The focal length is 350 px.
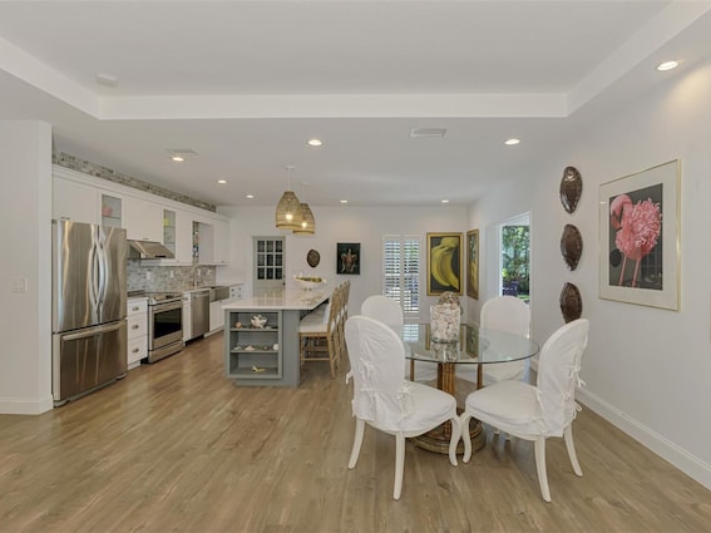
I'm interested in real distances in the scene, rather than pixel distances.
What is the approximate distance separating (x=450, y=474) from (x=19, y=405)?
3636 millimetres

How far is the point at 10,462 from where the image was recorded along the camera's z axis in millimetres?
2441

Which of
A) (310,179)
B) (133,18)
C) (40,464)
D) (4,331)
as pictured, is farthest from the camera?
(310,179)

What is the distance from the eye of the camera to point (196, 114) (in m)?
2.97

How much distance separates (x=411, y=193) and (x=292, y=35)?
4119 millimetres

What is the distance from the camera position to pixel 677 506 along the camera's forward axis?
72.3 inches

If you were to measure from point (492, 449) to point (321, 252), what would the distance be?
5.51 m

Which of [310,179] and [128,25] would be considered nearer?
[128,25]

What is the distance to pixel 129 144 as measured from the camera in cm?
367

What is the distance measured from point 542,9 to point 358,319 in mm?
1962

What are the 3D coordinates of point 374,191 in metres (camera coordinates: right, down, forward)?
(0.33, -1.25, 5.85)

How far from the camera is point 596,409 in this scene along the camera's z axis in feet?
9.71

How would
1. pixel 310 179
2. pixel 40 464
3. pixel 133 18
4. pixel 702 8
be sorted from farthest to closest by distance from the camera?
1. pixel 310 179
2. pixel 40 464
3. pixel 133 18
4. pixel 702 8

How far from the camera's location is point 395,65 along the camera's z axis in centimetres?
244

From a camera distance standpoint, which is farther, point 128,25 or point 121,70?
point 121,70

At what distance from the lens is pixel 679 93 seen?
217cm

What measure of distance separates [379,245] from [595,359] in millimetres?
4884

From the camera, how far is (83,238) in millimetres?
3478

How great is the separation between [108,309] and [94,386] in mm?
771

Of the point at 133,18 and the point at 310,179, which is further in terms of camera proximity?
the point at 310,179

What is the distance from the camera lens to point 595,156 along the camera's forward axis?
3.00 meters

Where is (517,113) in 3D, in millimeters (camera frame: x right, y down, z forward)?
(1331, -1254, 2845)

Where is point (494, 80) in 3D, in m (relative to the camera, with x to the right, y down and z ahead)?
(1.06, -1.40, 2.63)
